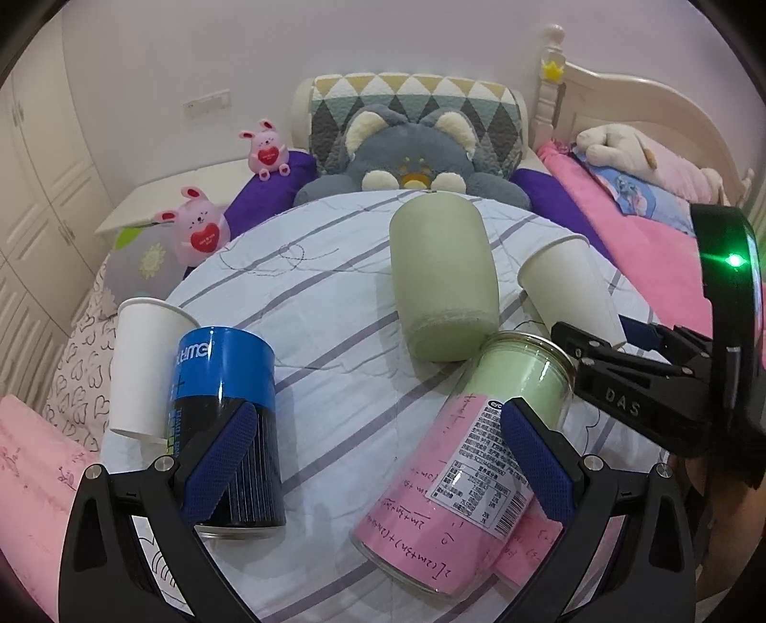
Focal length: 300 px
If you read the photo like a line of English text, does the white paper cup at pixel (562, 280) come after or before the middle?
after

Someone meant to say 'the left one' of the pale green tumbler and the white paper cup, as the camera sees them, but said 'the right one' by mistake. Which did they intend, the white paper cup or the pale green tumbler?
the pale green tumbler

